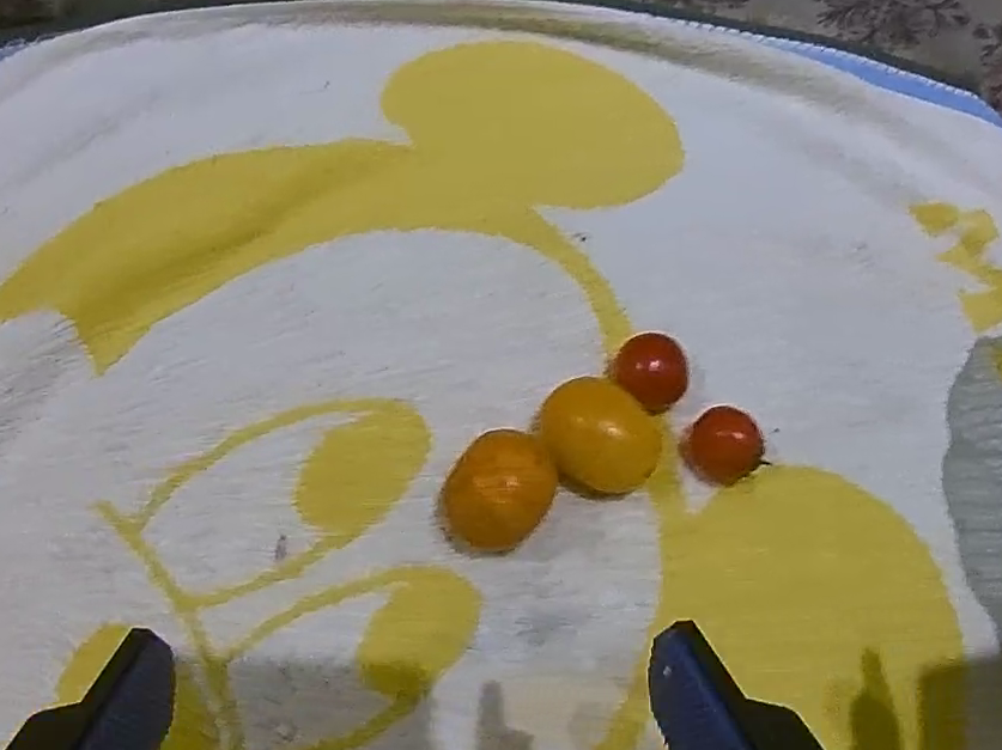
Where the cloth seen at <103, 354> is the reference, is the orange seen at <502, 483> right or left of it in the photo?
right

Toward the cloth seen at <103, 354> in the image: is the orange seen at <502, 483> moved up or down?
up

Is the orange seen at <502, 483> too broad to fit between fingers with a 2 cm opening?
yep

